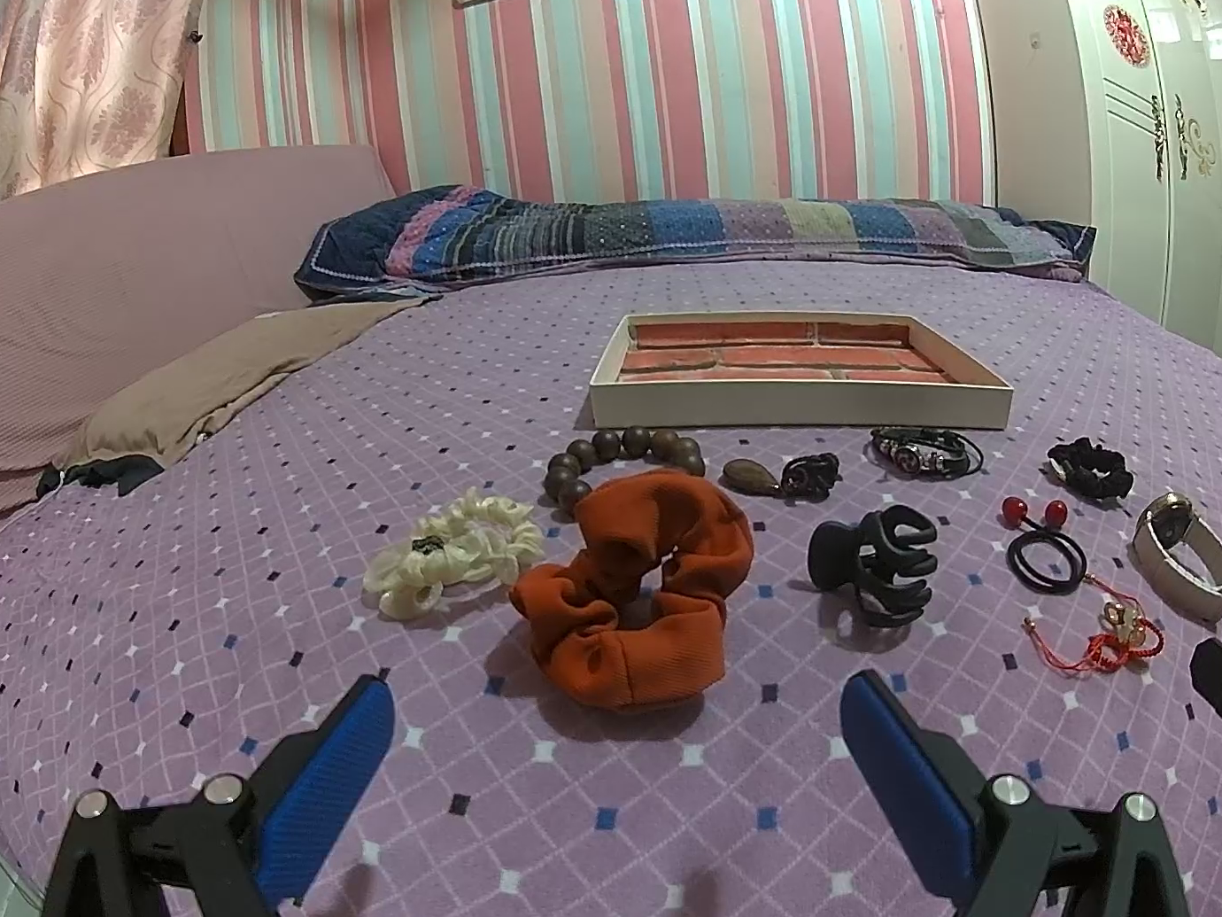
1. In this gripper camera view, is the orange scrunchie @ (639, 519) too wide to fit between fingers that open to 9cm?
No
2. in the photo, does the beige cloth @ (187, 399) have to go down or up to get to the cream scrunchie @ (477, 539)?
down
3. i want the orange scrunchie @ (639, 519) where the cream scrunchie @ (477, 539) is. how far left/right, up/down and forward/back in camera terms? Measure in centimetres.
6.6 left, then 0.8 down, then 3.3 forward
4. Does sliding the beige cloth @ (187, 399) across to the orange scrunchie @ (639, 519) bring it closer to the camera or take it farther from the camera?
closer
